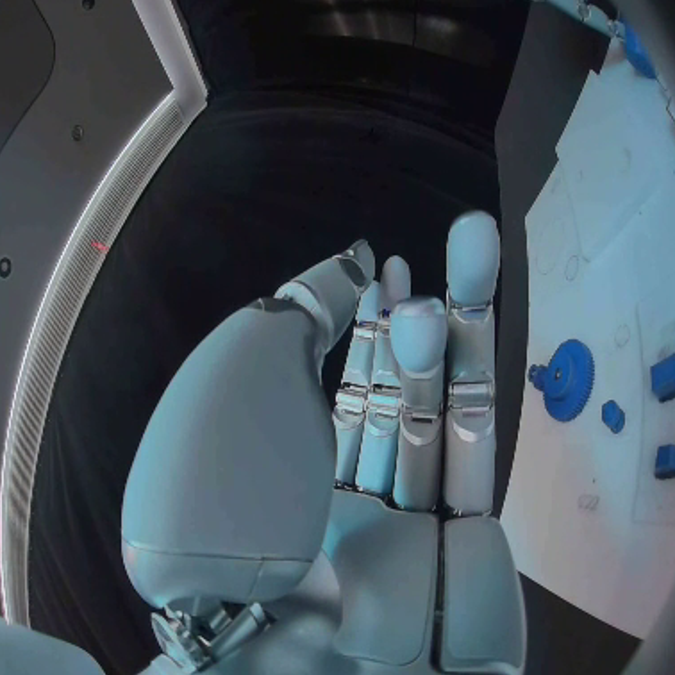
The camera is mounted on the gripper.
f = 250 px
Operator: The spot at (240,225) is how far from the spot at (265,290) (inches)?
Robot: 10.7 inches
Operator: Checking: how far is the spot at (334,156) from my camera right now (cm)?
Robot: 87.0 centimetres
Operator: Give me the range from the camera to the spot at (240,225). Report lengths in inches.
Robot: 32.4 inches
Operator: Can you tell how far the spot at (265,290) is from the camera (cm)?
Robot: 72.5 centimetres
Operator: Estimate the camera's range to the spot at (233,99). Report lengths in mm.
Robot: 1182 millimetres
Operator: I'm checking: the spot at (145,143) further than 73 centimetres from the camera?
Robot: yes
